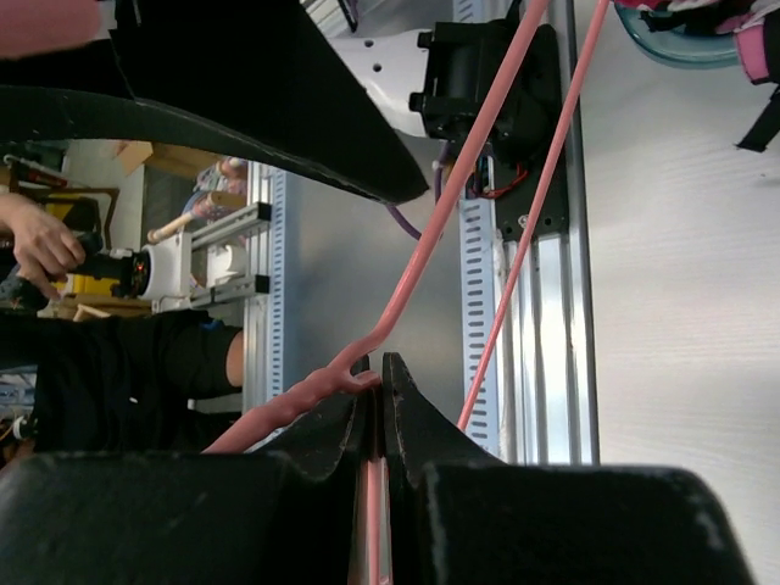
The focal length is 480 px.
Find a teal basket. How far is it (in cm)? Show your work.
Position in the image: (675, 49)
Edge pixels: (626, 30), (737, 60)
Apparent size = √((737 - 626)² + (60 - 30)²) = 115 px
True size ≈ 7.2 cm
Depth = focal length · true size / apparent size = 480 · 7.2 / 115 = 30.1 cm
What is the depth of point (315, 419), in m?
0.090
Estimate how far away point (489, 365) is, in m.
0.467
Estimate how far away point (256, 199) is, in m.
0.814
